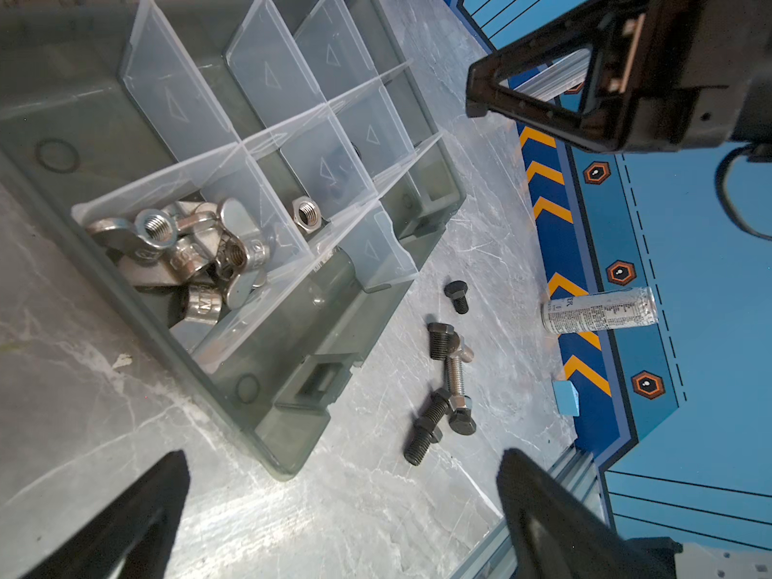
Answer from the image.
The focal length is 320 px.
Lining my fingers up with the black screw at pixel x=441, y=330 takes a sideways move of 9.8 cm right.
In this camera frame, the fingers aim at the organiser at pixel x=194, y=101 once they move up.
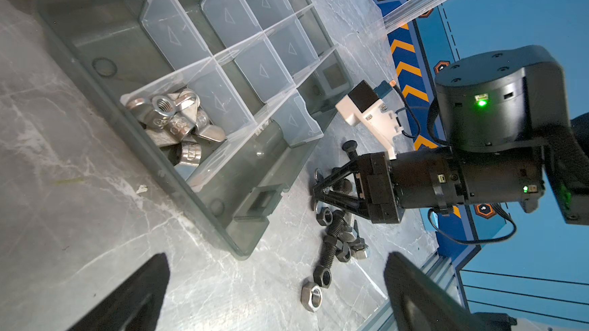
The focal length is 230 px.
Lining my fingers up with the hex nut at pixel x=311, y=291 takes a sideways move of 4.0 cm right.
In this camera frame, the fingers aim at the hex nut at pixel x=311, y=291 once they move down.
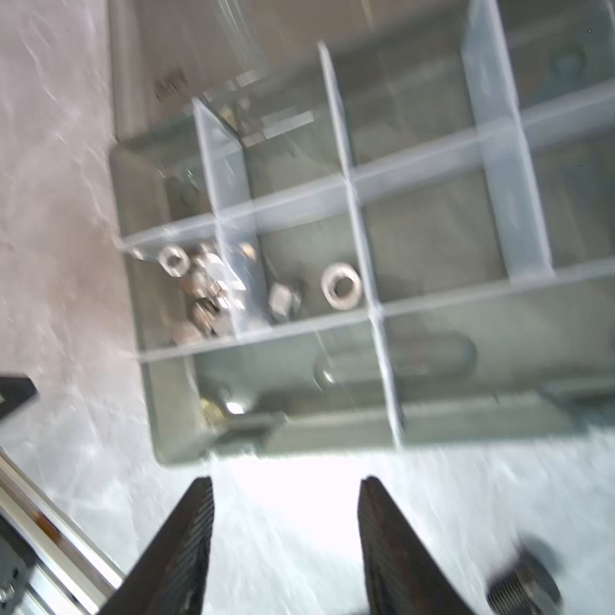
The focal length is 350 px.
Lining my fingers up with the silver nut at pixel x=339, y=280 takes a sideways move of 3.7 cm right.
